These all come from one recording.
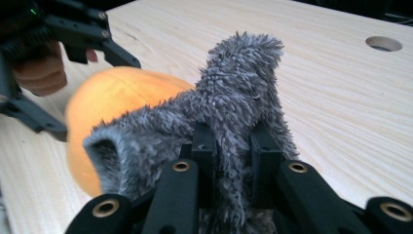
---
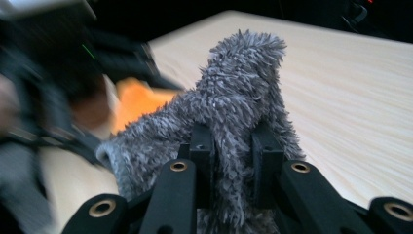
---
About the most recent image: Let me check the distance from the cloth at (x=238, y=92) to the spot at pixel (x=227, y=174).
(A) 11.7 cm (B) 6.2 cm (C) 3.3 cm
C
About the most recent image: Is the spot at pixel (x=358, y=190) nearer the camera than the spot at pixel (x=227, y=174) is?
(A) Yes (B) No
B
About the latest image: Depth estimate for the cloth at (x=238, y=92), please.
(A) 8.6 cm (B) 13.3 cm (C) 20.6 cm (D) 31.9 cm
A
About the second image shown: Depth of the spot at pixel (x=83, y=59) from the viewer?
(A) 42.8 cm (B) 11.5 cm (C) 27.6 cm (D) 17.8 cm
D
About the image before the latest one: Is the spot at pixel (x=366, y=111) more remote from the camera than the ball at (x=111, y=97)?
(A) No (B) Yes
B
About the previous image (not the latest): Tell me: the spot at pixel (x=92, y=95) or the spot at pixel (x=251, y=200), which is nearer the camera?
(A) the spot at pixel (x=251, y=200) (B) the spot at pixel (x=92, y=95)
A
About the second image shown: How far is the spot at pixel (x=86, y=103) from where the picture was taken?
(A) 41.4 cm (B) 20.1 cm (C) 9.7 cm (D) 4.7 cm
B
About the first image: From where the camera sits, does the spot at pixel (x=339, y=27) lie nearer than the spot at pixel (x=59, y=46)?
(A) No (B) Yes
A
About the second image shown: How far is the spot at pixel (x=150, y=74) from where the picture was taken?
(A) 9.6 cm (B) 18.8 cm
B
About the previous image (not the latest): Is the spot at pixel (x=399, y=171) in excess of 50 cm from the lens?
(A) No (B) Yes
A
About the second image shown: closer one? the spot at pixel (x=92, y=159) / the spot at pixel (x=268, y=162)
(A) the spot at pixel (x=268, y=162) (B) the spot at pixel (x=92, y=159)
A
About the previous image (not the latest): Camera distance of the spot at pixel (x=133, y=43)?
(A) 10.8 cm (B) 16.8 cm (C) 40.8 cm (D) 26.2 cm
C
